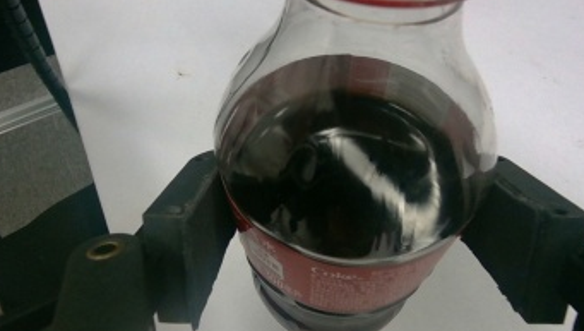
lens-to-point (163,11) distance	34.2cm.
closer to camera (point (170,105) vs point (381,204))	Point (381,204).
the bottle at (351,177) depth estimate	6.7cm.
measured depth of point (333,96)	6.6cm.
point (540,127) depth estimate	22.9cm.
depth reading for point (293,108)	6.9cm.
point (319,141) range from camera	6.8cm.
